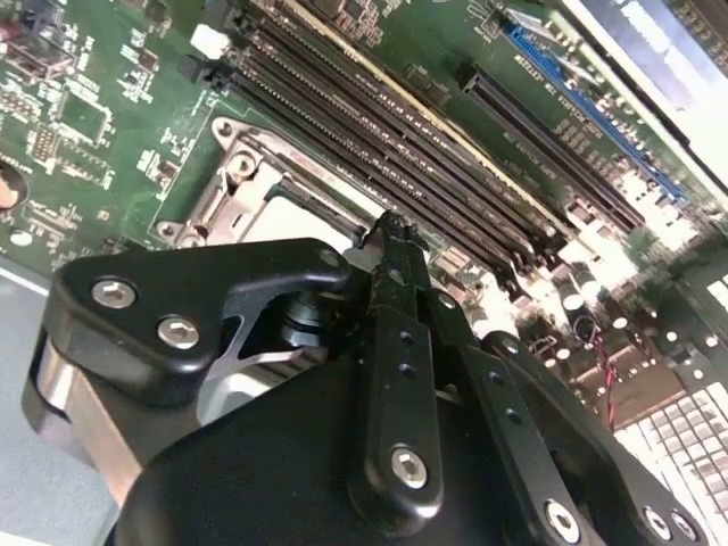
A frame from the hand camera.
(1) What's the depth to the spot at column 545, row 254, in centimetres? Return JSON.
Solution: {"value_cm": 17.7}
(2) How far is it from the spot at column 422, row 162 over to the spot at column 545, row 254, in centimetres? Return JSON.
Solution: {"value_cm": 6.0}
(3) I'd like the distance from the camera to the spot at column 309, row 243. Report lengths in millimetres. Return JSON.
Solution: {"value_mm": 111}
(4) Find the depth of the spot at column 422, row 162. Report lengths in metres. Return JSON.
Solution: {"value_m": 0.169}
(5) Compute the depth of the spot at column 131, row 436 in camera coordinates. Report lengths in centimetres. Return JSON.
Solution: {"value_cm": 6.3}
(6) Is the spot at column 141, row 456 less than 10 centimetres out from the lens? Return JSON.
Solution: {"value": true}
